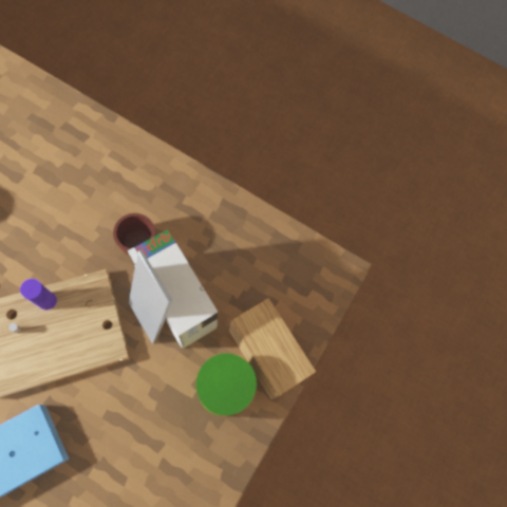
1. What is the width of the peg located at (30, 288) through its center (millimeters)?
20 millimetres.
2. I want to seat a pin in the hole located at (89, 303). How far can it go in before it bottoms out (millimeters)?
4 millimetres.
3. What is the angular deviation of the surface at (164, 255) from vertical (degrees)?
90 degrees.
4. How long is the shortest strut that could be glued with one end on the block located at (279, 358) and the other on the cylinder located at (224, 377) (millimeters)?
9 millimetres.
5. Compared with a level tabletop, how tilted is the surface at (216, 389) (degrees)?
0 degrees.
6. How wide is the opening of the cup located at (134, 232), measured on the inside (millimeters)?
38 millimetres.
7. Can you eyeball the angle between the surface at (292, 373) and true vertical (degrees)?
90 degrees.
